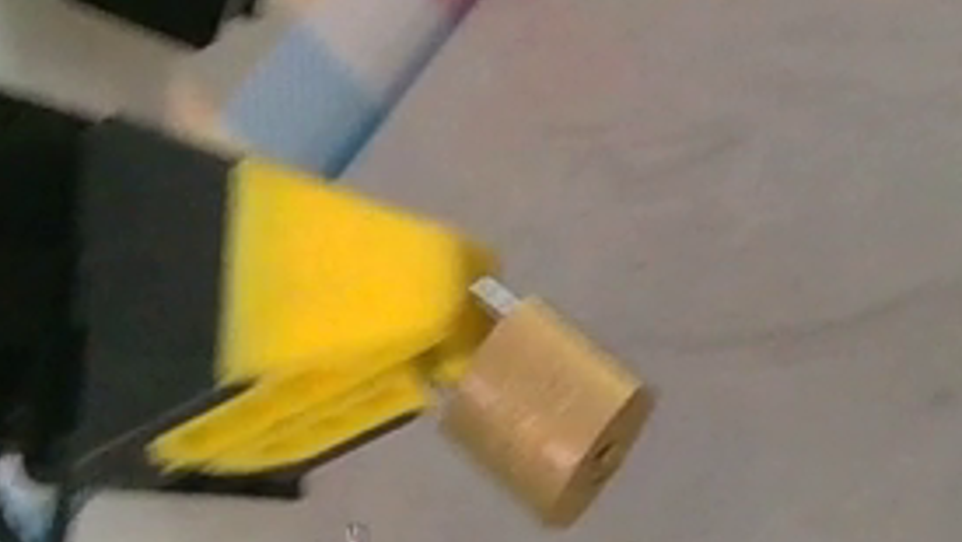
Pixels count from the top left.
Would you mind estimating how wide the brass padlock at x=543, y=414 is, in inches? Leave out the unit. 1.1
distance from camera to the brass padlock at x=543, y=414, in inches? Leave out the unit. 7.7
